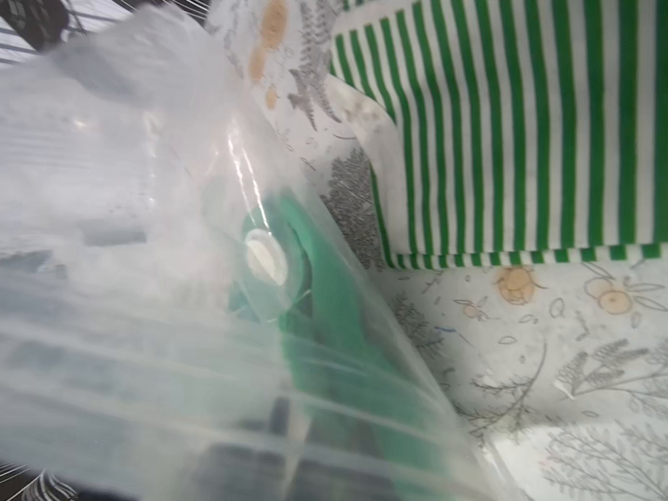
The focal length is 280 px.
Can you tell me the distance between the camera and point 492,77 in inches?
5.38

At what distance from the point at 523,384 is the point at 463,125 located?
13.8 cm

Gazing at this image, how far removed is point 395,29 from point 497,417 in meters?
0.217

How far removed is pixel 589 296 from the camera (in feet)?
0.427

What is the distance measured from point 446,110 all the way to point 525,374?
14.4cm

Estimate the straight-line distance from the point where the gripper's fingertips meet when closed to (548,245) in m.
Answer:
0.118

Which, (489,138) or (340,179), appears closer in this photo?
(489,138)

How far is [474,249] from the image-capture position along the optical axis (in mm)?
154

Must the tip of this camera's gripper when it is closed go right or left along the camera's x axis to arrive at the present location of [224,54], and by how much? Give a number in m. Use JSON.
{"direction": "left", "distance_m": 0.128}

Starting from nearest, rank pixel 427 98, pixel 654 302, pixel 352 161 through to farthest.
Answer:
pixel 654 302
pixel 427 98
pixel 352 161

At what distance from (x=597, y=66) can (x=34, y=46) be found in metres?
0.528

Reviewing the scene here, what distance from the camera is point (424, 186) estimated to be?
0.167m

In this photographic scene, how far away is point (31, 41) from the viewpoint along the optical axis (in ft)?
1.082

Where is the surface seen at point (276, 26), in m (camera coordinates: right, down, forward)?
(-0.052, -0.191, 0.257)

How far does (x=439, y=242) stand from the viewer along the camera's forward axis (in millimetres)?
167

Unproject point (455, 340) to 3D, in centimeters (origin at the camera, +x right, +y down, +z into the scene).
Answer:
(7.9, 5.4, 18.0)

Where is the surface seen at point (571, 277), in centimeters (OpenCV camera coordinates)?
(11.6, 1.2, 13.4)

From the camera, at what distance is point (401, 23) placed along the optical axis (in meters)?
0.149

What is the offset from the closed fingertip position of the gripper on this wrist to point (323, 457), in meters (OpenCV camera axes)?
(-0.009, 0.075, 0.088)

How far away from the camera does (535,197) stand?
0.133 m

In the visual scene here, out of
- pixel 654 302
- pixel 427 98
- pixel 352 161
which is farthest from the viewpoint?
pixel 352 161

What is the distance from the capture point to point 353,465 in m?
0.180

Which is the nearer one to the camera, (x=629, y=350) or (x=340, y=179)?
(x=629, y=350)

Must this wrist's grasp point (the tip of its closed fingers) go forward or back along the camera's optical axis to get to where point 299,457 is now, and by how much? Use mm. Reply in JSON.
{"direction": "back", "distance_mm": 28}

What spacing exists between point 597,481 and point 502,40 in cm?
20.7

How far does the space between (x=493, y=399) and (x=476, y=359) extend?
0.024m

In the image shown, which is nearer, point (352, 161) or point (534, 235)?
point (534, 235)
